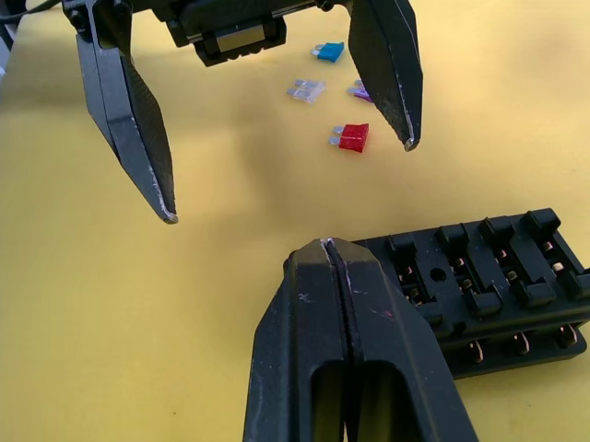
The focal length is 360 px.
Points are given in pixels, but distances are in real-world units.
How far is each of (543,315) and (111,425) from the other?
0.14m

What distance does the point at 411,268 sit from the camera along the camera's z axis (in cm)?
12.1

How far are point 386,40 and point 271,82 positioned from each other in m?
0.13

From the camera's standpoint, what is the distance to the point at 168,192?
0.343ft

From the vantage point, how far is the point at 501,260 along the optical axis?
4.90 inches

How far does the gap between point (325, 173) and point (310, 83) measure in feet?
0.24

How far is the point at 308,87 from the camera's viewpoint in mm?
224

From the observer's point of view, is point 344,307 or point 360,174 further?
point 360,174

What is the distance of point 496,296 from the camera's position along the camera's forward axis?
4.32 inches

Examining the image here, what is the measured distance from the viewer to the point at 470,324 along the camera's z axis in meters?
0.11

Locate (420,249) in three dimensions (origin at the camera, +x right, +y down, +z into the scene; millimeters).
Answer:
(44, 11, 124)

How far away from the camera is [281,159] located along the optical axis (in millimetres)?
192

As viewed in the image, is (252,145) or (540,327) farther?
(252,145)

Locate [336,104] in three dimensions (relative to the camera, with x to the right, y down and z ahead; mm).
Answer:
(26, -68, 214)

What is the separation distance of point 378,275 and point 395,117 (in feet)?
0.21

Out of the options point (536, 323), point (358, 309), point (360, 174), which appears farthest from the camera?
point (360, 174)

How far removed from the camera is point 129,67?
11.0cm
